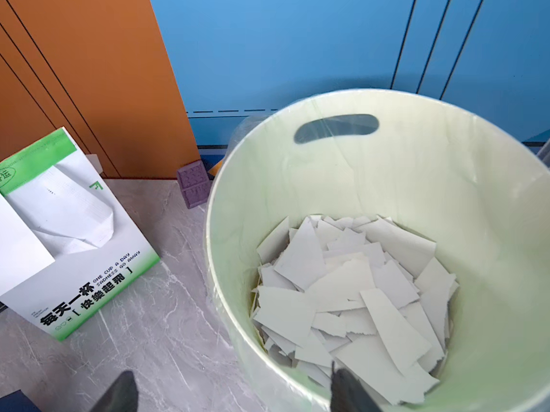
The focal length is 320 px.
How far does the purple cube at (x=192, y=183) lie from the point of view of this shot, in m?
The camera is 0.589 m from the purple cube at (x=192, y=183).
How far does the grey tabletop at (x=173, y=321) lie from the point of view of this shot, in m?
The camera is 0.513 m from the grey tabletop at (x=173, y=321).
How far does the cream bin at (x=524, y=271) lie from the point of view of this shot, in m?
The camera is 0.284 m from the cream bin at (x=524, y=271).
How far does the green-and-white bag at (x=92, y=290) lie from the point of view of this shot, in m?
The camera is 0.483 m from the green-and-white bag at (x=92, y=290).
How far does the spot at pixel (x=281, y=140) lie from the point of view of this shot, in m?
The camera is 0.342 m from the spot at pixel (x=281, y=140).
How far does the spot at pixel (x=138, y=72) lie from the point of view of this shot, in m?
The camera is 0.483 m from the spot at pixel (x=138, y=72).
